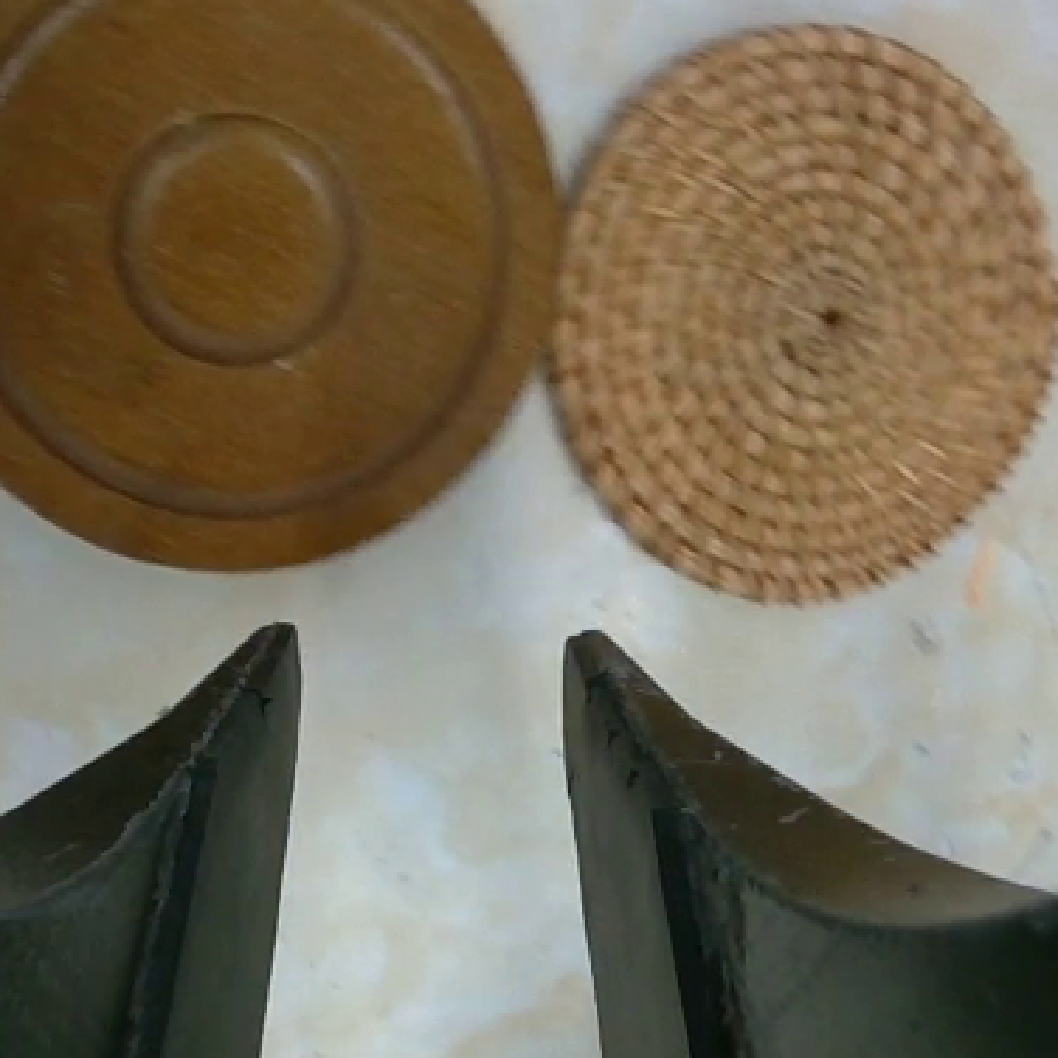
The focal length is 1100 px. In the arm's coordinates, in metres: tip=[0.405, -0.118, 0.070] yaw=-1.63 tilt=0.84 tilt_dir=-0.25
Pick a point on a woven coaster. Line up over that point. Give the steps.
Woven coaster: pixel (808, 336)
Where the gripper would land: (376, 611)
Gap right in the picture ≈ 0.081 m
Gap up in the picture ≈ 0.051 m
Picture right, in the arm's axes = (cos(yaw), sin(yaw)) = (cos(-1.63), sin(-1.63)) = (-0.059, -0.998)
Picture up, in the arm's axes = (-sin(yaw), cos(yaw)) = (0.998, -0.059)
Move = gap right * picture right + gap up * picture up = 0.081 * (-0.059, -0.998) + 0.051 * (0.998, -0.059) = (0.046, -0.084) m
Goal = tip + move = (0.405, -0.118) + (0.046, -0.084) = (0.451, -0.202) m
Distance to move = sqrt(0.046^2 + (-0.084)^2) = 0.096 m
Lined up already (within 0.02 m)? 0.096 >= 0.02, so no
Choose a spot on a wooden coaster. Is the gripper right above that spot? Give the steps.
Wooden coaster: pixel (220, 223)
Where the gripper would land: (376, 611)
Gap right in the picture ≈ -0.027 m
Gap up in the picture ≈ 0.067 m
Picture right, in the arm's axes = (cos(yaw), sin(yaw)) = (cos(-1.63), sin(-1.63)) = (-0.059, -0.998)
Picture up, in the arm's axes = (-sin(yaw), cos(yaw)) = (0.998, -0.059)
Move = gap right * picture right + gap up * picture up = -0.027 * (-0.059, -0.998) + 0.067 * (0.998, -0.059) = (0.068, 0.023) m
Goal = tip + move = (0.405, -0.118) + (0.068, 0.023) = (0.473, -0.095) m
Distance to move = sqrt(0.068^2 + 0.023^2) = 0.072 m
Lined up (within 0.02 m)? 0.072 >= 0.02, so no
